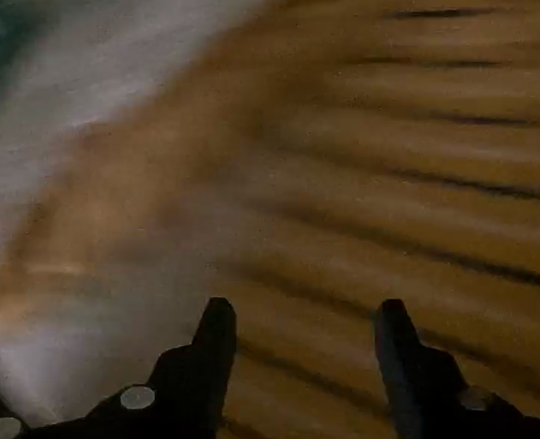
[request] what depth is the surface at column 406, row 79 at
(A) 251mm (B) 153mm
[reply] (A)
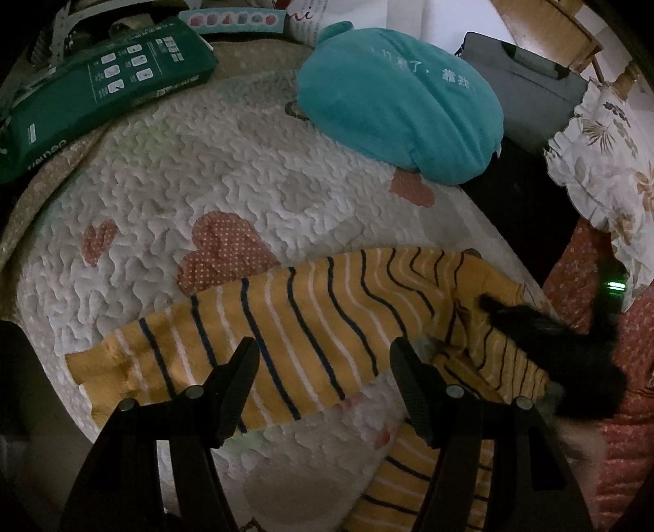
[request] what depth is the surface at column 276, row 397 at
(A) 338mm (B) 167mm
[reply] (B)
